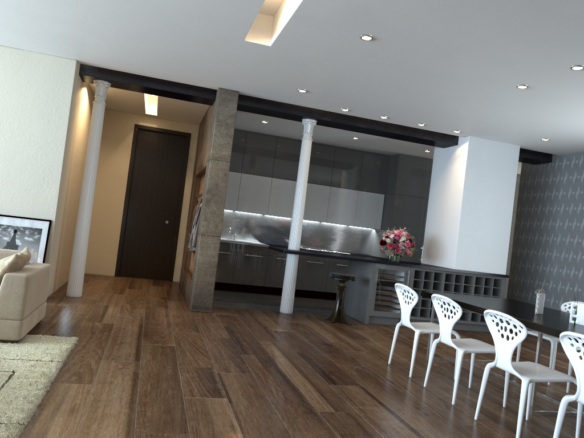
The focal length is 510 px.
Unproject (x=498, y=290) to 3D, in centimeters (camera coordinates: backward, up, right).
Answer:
(-808, -114, 330)

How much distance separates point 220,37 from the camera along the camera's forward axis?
4.92m

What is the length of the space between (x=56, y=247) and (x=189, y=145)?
3.63 m

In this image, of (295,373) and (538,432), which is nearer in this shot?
(538,432)

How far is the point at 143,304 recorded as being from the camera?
6.73 meters

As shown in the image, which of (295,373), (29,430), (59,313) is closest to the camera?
(29,430)

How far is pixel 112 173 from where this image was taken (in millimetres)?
9161

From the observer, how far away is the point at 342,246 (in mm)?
10494

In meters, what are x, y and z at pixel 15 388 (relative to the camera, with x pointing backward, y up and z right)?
(-3.18, -1.06, -1.74)

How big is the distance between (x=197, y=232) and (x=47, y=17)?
11.0ft

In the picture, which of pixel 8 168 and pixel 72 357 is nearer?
pixel 72 357

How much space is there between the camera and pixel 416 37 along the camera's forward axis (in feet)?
14.3

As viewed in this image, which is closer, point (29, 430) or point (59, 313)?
point (29, 430)

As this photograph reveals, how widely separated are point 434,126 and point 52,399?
6126 millimetres

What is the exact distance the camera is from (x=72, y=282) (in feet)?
21.9

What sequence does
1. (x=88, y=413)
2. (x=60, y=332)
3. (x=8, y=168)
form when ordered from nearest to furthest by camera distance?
(x=88, y=413) → (x=60, y=332) → (x=8, y=168)

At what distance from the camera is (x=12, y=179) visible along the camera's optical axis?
6.10 metres

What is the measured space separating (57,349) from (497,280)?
657 cm

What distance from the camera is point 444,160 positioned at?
8.37m

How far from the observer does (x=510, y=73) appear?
4944 mm

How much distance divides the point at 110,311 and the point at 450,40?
4698 millimetres

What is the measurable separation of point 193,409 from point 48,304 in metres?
3.57

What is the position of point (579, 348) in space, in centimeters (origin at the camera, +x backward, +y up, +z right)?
(-476, -122, 271)
